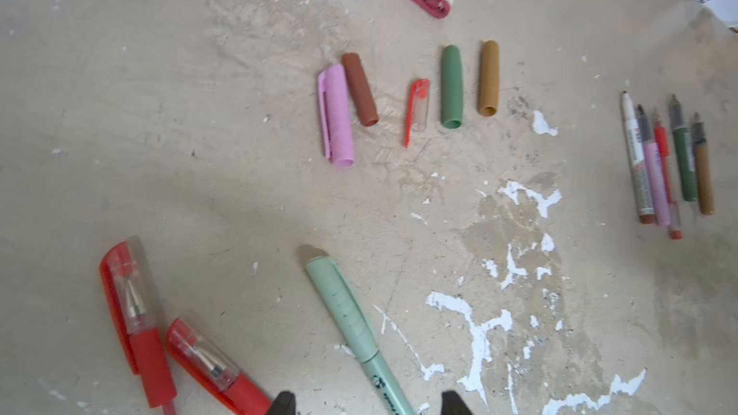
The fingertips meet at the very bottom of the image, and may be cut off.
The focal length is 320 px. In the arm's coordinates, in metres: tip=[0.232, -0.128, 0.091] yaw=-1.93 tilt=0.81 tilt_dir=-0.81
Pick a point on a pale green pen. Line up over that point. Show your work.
Pale green pen: pixel (373, 367)
Spot straight below the gripper: (302, 369)
Gap right in the picture ≈ 0.035 m
Gap up in the picture ≈ 0.000 m
Picture right, in the arm's axes = (cos(yaw), sin(yaw)) = (cos(-1.93), sin(-1.93)) = (-0.352, -0.936)
Picture up, in the arm's axes = (-sin(yaw), cos(yaw)) = (0.936, -0.352)
Move = gap right × picture right + gap up × picture up = 0.035 × (-0.352, -0.936) + 0.000 × (0.936, -0.352) = (-0.012, -0.033) m
New position = tip + move = (0.232, -0.128) + (-0.012, -0.033) = (0.220, -0.161) m
Length of the move = √((-0.012)² + (-0.033)²) = 0.035 m
Lined up before moving (within 0.02 m)? 0.035 ≥ 0.02, so no
